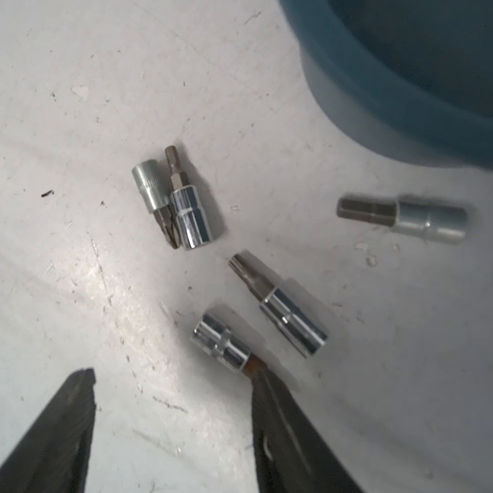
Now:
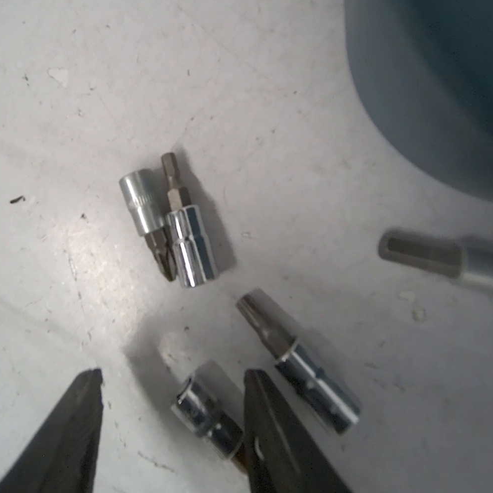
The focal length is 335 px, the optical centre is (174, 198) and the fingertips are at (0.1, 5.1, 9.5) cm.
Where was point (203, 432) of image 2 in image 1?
[216, 352]
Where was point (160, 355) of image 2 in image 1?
[169, 313]
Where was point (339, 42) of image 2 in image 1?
[297, 57]
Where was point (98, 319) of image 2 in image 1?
[117, 287]
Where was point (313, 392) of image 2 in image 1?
[289, 324]
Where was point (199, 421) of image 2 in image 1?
[212, 344]
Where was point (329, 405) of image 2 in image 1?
[302, 332]
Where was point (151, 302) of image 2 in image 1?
[160, 269]
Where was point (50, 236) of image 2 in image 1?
[75, 221]
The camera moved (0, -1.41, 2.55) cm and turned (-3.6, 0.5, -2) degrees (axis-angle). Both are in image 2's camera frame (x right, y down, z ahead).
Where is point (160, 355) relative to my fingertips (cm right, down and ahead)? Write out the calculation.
Match in image 1: (169, 313)
Lens distortion: small
Without the rotation = (169, 313) rotated by (3.6, -0.5, 2) degrees = (163, 290)
Shift in y = 290 − 355 = -65 px
Pixels from centre = 290 − 198 = 92 px
Depth = (focal length × move down − pixels from centre × move ahead) / shift = (335 × (-1.41) − 92 × 2.55) / (-65) = (-472.35 − 234.6) / (-65) = -706.95 / (-65) = 10.9 cm
Right of the camera ≈ -0.5 cm
Down from the camera ≈ 4.8 cm
From the fingertips = (right, down, depth) − fingertips = (-0.5, 4.8, 10.9) − (0.1, 5.1, 9.5) = (-0.6, -0.3, 1.4) cm
Between the fingers? maybe
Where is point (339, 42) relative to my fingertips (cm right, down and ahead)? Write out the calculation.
Match in image 1: (297, 57)
Lens distortion: small
Without the rotation = (297, 57) rotated by (3.6, -0.5, 2) degrees = (303, 37)
Shift in x = 303 − 339 = -36 px
Pixels from centre = 303 − 174 = 129 px
Depth = (focal length × move right − pixels from centre × move ahead) / shift = (335 × 0 − 129 × 2.55) / (-36) = (0 − 328.95) / (-36) = -328.95 / (-36) = 9.1 cm
Right of the camera ≈ 4.5 cm
Down from the camera ≈ -4.0 cm
From the fingertips = (right, down, depth) − fingertips = (4.5, -4.0, 9.1) − (0.1, 5.1, 9.5) = (4.4, -9.1, -0.4) cm
Between the fingers? no
